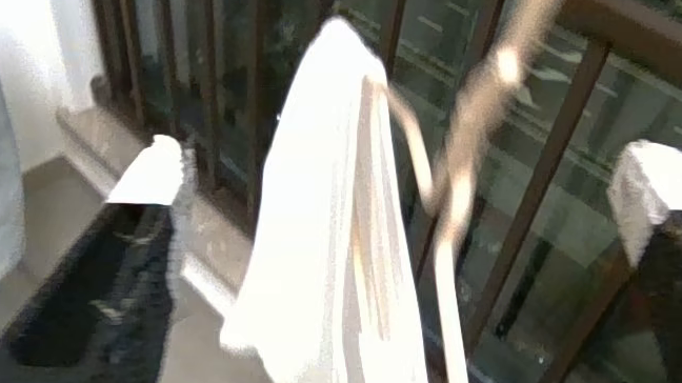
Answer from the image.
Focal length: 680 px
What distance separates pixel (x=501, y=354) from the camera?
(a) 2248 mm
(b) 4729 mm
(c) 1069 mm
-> (c) 1069 mm
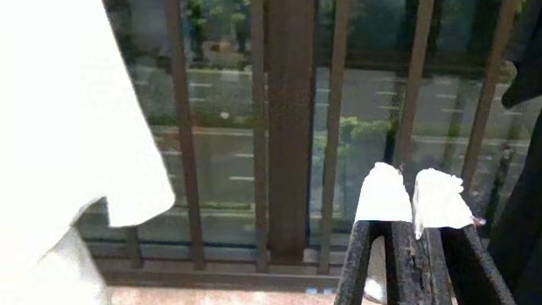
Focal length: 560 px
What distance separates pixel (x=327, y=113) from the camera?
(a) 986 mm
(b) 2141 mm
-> (a) 986 mm
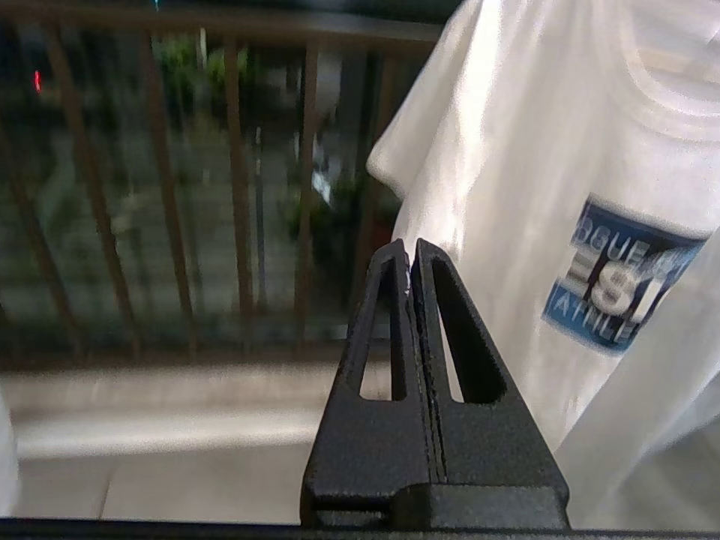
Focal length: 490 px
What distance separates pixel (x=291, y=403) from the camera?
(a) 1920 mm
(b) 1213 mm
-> (b) 1213 mm
